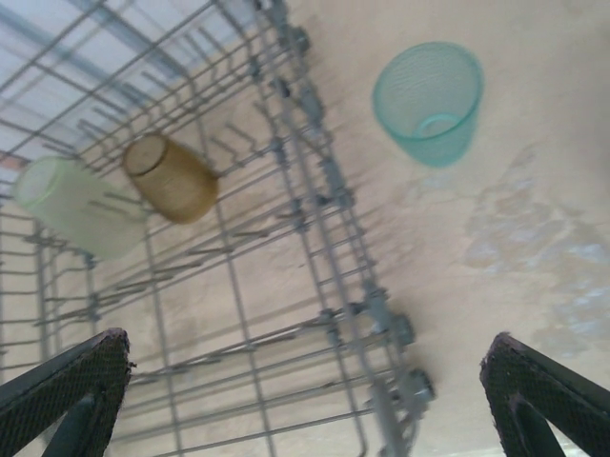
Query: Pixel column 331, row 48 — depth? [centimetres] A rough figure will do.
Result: ~43 cm
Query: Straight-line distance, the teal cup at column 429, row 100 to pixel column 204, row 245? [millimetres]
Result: ~296 mm
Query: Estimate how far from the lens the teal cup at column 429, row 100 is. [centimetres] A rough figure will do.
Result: ~34 cm
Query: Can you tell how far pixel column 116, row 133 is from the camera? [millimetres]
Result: ~586 mm
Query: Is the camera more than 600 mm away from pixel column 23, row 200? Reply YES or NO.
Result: NO
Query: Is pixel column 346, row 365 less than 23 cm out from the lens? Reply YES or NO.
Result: NO
